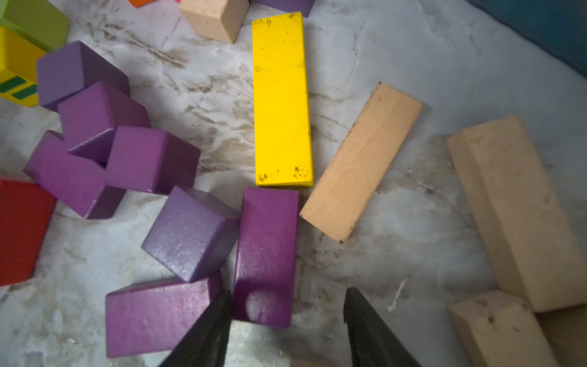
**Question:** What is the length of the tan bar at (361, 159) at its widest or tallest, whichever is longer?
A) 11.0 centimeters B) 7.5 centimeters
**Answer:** B

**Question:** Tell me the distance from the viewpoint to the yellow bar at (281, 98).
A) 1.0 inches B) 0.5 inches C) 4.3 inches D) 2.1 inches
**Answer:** C

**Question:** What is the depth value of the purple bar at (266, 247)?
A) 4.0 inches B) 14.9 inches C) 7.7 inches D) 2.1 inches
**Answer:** A

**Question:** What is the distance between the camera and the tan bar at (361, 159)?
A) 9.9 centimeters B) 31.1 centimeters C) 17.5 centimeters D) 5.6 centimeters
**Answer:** A

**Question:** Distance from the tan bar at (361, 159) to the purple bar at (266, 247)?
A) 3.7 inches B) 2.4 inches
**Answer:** B

